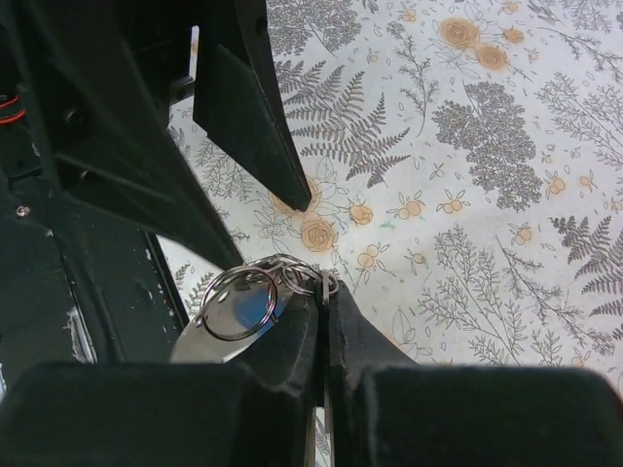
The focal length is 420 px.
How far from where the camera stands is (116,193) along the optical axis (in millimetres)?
176

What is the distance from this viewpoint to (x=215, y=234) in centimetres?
15.9

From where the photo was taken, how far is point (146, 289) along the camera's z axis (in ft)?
1.049

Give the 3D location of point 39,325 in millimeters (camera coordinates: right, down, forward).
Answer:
(-196, 66, 306)

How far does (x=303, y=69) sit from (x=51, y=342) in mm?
304

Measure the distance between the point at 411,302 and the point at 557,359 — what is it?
117 mm

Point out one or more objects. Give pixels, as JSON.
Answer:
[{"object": "flat silvery key", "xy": [197, 342]}, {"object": "keyring", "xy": [245, 300]}]

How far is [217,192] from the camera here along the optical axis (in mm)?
349

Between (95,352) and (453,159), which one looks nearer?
(95,352)

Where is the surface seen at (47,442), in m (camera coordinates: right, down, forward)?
(-0.020, 0.016, 0.031)

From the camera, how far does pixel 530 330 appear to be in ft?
1.028

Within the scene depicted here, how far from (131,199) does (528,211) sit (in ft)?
1.010

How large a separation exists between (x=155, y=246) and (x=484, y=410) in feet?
1.081

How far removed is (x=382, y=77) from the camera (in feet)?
1.283

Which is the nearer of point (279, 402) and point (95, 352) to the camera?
point (279, 402)

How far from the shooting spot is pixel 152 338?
1.010 feet

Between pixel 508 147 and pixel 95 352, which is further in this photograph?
pixel 508 147

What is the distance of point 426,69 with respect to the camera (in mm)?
395
